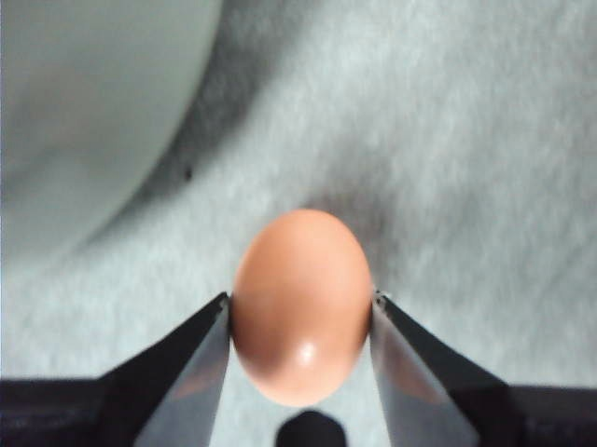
Question: What is the Euclidean distance between the table at pixel (x=485, y=139) and the egg at pixel (x=302, y=305)?
Answer: roughly 0.085 meters

Question: Where along the depth axis is the table at pixel (x=485, y=139), counting from the camera?
Answer: Maybe 0.142 meters.

Question: For this image, determine the depth of the egg at pixel (x=302, y=305).
Answer: Maybe 0.110 meters.

Question: please estimate depth for pixel (x=131, y=266)
Answer: That's 0.162 meters.

